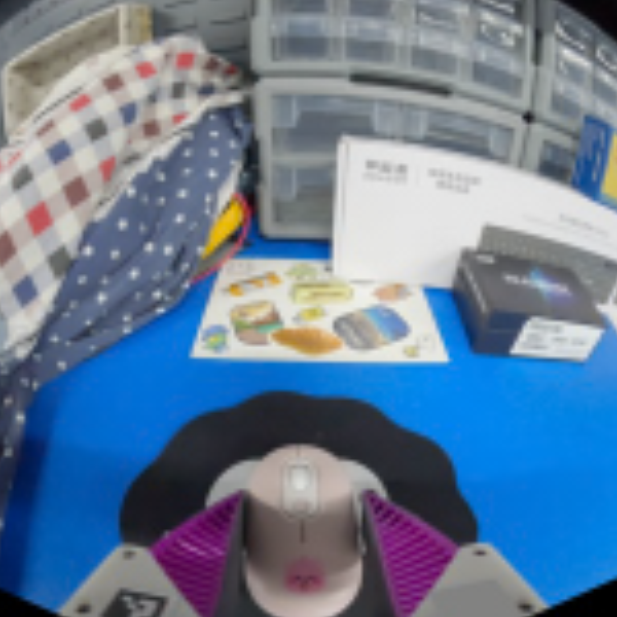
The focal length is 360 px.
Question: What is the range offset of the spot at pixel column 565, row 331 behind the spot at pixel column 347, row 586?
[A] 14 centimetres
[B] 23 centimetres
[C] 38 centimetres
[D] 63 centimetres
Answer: A

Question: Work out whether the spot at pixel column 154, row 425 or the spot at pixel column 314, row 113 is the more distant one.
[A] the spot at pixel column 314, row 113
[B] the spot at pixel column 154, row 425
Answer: A

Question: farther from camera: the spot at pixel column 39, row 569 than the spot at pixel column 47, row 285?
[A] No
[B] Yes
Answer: A

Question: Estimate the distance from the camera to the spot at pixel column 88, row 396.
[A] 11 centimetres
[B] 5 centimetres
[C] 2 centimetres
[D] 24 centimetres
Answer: D

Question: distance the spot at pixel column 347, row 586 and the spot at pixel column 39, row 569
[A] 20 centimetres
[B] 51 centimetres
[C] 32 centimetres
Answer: A

